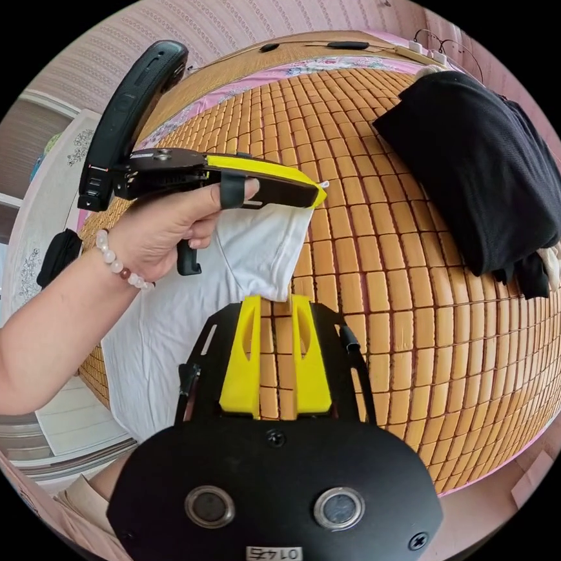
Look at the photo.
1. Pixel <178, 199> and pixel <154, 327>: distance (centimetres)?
25.9 cm
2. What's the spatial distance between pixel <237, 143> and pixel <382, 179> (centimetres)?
26.2 cm
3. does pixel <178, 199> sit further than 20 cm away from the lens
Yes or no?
No
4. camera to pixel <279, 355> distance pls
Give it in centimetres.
19.2 cm
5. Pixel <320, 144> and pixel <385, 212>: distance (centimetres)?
14.5 cm
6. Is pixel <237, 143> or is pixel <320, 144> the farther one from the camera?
Pixel <237, 143>
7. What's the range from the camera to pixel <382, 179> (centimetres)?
19.2 cm
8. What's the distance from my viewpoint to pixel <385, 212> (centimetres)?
18.5 cm
